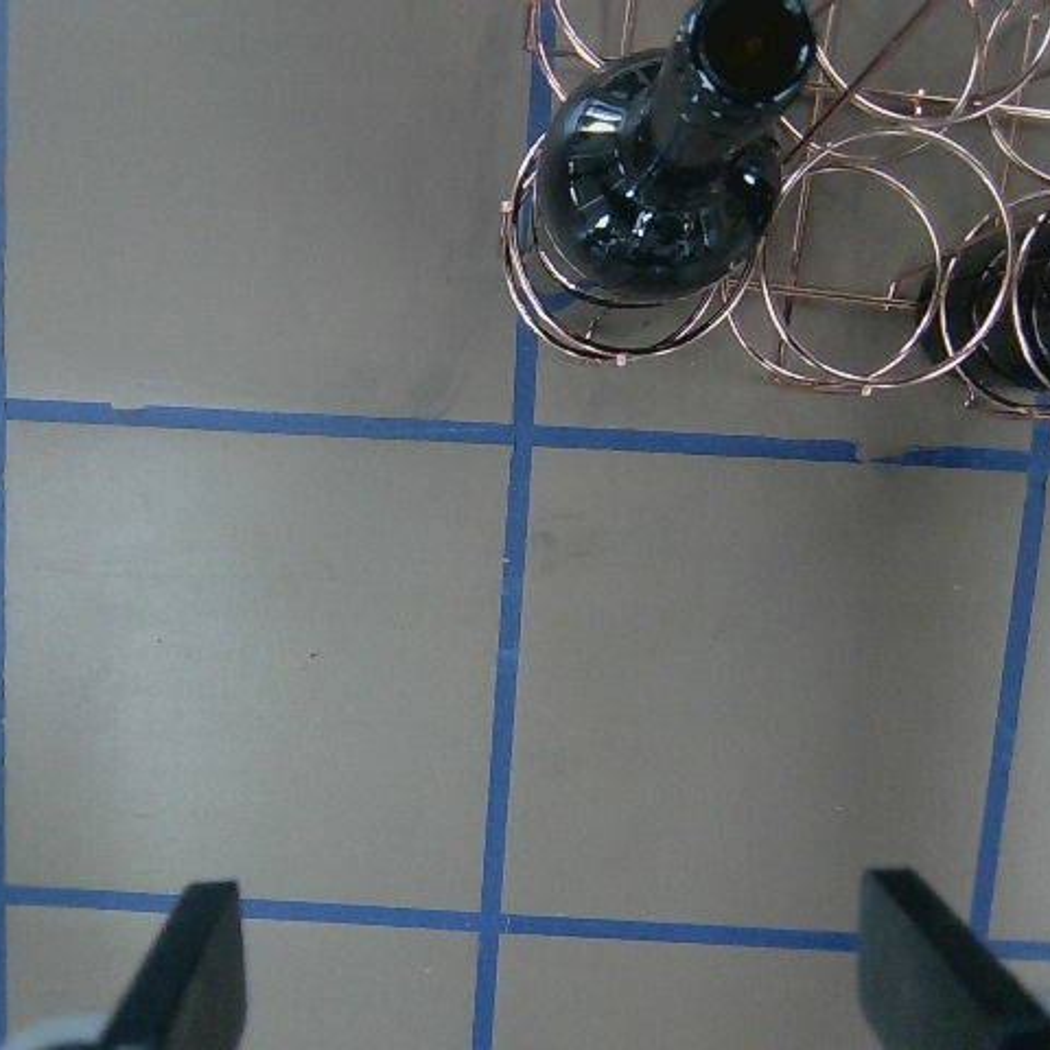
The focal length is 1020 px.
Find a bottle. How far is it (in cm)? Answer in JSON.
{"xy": [661, 154], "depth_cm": 25.2}
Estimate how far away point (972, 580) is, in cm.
47.3
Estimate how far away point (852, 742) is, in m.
0.484
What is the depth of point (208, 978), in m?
0.127
